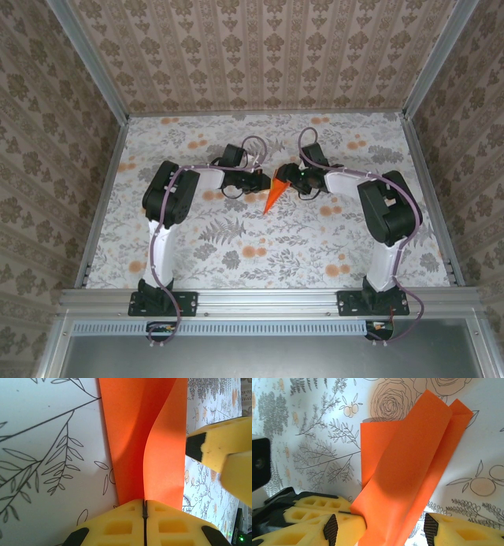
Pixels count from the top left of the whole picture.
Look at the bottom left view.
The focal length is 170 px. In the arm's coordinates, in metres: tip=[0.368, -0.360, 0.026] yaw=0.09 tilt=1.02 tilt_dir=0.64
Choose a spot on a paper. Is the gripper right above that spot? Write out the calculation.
Paper: pixel (140, 418)
Going straight down, the gripper lands at: (129, 504)
Error right in the image ~ 0.003 m
Error up in the image ~ 0.050 m
Image right, in the arm's axes = (cos(yaw), sin(yaw)) = (cos(0.09), sin(0.09)) = (0.996, 0.090)
Image up, in the arm's axes = (-sin(yaw), cos(yaw)) = (-0.090, 0.996)
Move = error right * image right + error up * image up = 0.003 * (0.996, 0.090) + 0.050 * (-0.090, 0.996) = (-0.002, 0.050) m
Target = tip + move = (0.368, -0.360) + (-0.002, 0.050) = (0.366, -0.310) m
Length of the move = sqrt((-0.002)**2 + 0.050**2) = 0.050 m
Lined up (within 0.02 m)? 0.050 >= 0.02, so no
